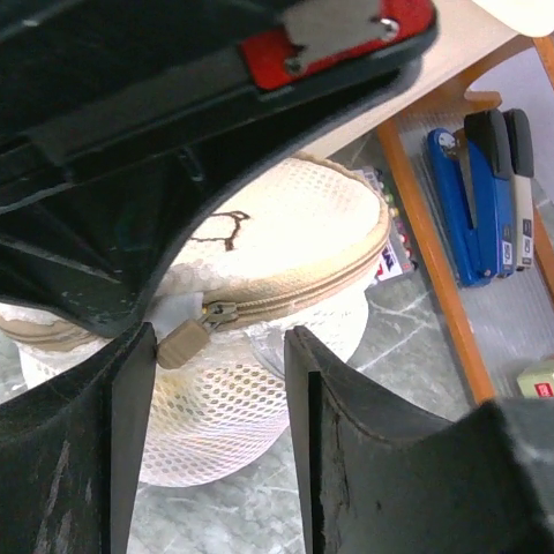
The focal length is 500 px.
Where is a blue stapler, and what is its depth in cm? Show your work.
Position in the image: (469, 152)
Opposite edges: (464, 120), (492, 277)
Size in the image = sqrt((492 - 464)^2 + (277 - 120)^2) = 159 px
Physical size: about 14.0 cm
Distance = focal length * physical size / size in the image = 500 * 14.0 / 159 = 44.0 cm
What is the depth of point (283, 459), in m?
0.32
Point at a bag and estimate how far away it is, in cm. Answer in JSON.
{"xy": [271, 271], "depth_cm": 15.9}
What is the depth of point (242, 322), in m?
0.15
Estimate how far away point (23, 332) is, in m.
0.16
